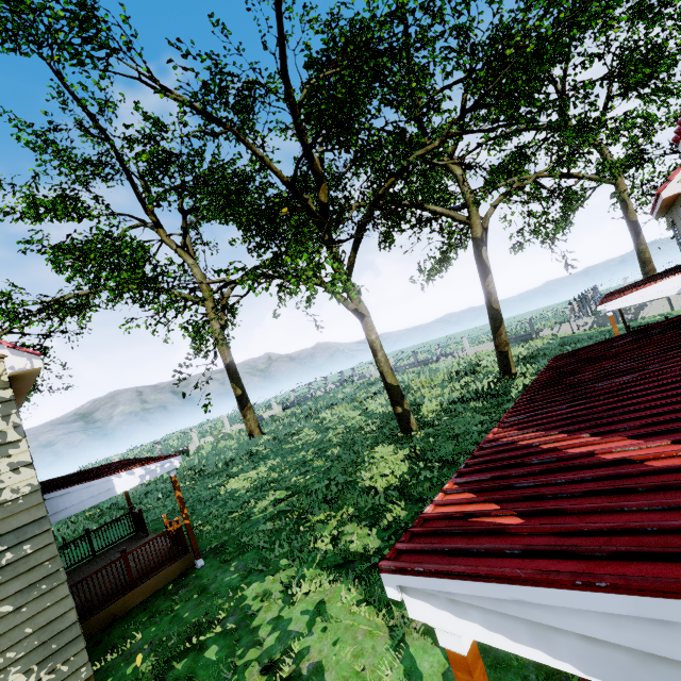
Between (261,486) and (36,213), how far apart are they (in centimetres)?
2772

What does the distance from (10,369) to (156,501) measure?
1510 cm

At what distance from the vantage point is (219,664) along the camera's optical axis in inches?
233

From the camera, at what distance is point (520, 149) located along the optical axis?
119 feet

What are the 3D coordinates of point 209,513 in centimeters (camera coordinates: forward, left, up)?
(1394, 538, -708)

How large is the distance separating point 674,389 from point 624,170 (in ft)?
94.1

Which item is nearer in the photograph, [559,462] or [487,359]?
[559,462]

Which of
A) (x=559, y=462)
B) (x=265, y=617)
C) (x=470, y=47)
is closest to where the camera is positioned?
(x=559, y=462)

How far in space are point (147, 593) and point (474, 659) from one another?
1045 cm

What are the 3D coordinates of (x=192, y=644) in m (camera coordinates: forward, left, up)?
(6.72, 2.93, -6.00)

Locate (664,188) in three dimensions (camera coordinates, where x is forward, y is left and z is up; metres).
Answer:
(11.31, -10.76, 5.04)

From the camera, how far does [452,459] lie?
11102 millimetres

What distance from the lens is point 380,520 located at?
29.6 feet

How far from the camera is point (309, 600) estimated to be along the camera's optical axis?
6871 mm

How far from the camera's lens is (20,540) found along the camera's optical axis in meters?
6.03

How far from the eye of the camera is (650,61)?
94.5 feet

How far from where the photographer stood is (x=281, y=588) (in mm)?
7535

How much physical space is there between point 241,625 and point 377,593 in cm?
285

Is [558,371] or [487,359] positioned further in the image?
[487,359]

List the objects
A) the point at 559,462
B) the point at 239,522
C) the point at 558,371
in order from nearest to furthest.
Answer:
1. the point at 559,462
2. the point at 558,371
3. the point at 239,522

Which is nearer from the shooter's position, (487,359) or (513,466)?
(513,466)

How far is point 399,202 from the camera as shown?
17.9 meters

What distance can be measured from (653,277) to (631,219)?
23210mm
